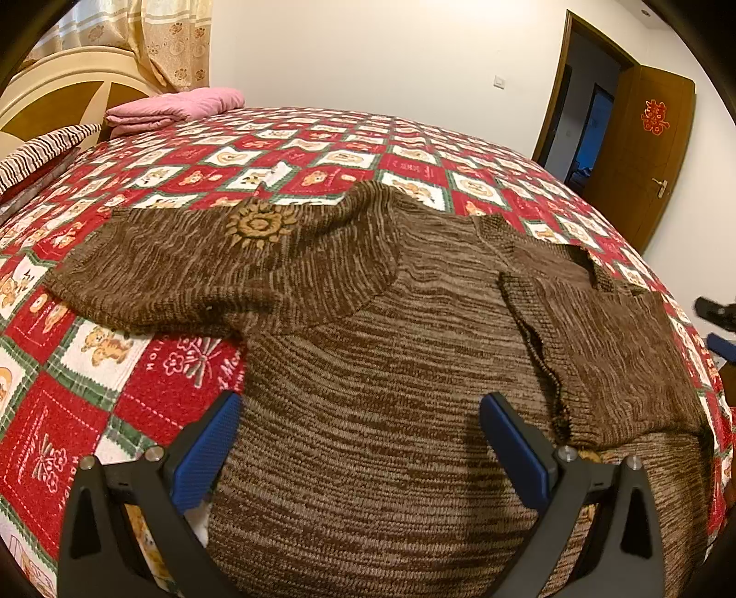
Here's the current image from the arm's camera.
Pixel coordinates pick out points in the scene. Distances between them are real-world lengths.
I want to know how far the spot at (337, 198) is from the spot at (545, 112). 90.8 inches
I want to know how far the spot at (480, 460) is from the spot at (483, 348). 2.3 inches
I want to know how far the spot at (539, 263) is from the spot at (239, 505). 10.2 inches
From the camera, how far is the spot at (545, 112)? 54.3 inches
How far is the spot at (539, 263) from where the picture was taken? 8.1 inches
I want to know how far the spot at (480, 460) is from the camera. 3.6 inches
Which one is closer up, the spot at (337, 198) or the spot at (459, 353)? the spot at (459, 353)
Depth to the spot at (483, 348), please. 5.2 inches
